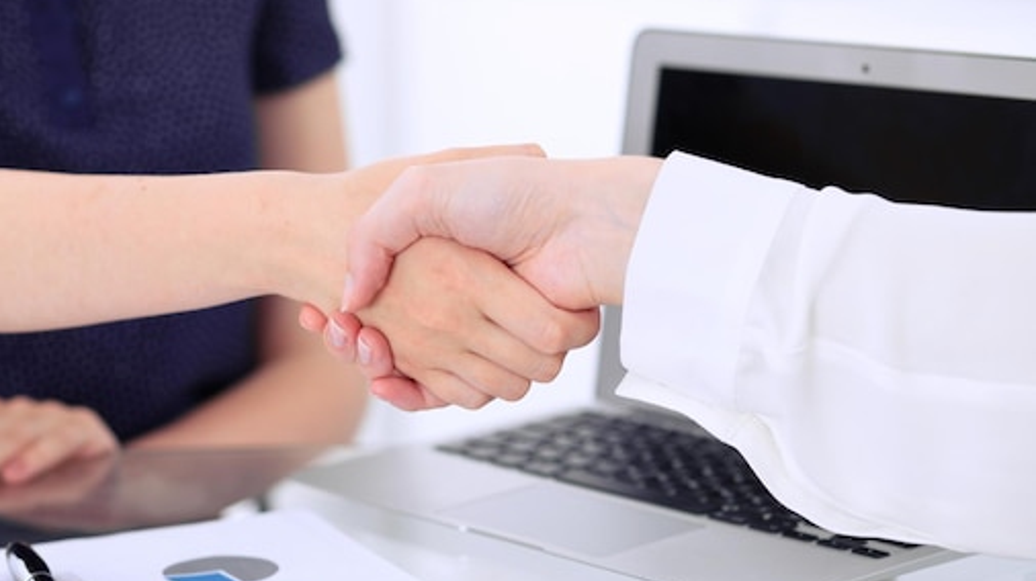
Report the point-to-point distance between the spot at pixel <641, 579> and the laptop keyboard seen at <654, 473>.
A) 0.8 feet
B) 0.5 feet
B) 0.5 feet
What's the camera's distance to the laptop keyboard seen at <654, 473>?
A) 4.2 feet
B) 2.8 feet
A) 4.2 feet
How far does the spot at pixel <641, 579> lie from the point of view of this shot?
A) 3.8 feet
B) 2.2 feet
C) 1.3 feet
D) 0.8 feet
A) 3.8 feet
